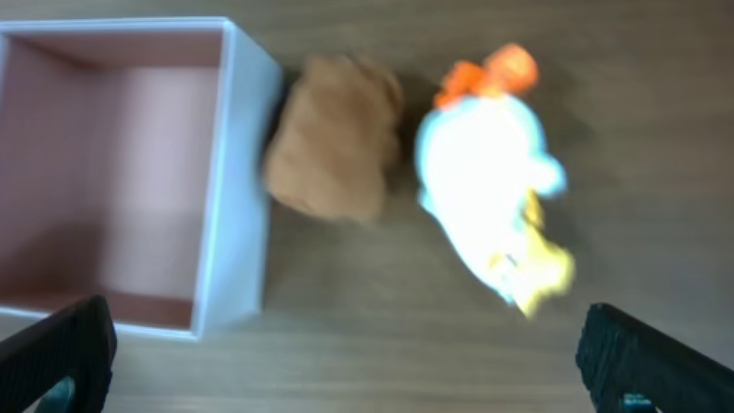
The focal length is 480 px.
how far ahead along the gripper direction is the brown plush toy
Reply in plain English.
18.3cm forward.
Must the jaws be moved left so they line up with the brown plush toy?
Yes
